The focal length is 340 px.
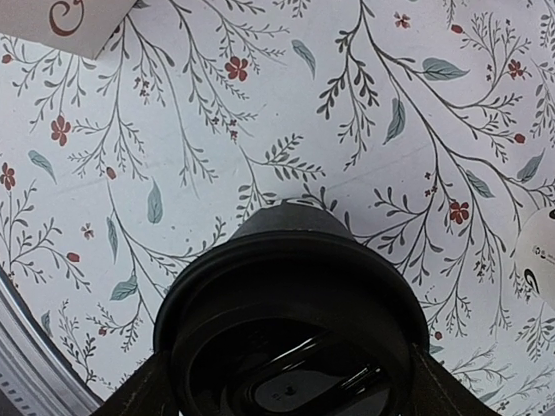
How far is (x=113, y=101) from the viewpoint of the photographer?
18.4 centimetres

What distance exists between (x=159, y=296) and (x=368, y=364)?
166 mm

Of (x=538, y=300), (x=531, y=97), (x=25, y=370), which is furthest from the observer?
(x=25, y=370)

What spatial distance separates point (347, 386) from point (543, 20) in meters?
0.263

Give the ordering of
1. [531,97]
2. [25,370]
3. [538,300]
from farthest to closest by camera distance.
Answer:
[25,370], [538,300], [531,97]

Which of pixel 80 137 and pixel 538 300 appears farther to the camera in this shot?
pixel 538 300

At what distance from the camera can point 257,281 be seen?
86 mm

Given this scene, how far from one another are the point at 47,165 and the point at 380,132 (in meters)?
0.216

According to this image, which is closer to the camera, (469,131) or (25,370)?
(469,131)

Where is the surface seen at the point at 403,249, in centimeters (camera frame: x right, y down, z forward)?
(7.9, 2.7, 20.5)

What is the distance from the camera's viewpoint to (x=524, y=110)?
18.2 cm

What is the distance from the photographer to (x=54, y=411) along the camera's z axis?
25.0 centimetres

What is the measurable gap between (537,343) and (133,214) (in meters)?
0.344

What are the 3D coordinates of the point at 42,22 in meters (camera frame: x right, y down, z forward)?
(-0.109, -0.084, 0.114)

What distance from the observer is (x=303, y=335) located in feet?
0.279

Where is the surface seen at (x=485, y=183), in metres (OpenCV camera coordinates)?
(0.136, -0.015, 0.194)

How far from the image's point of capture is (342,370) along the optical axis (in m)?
0.088

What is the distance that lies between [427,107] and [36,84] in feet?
0.834

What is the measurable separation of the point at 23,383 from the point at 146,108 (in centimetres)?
29.7

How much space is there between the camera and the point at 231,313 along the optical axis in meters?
0.080

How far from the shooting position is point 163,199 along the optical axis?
0.198 meters

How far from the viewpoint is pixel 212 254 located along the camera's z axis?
0.093 m

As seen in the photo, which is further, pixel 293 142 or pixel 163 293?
pixel 163 293
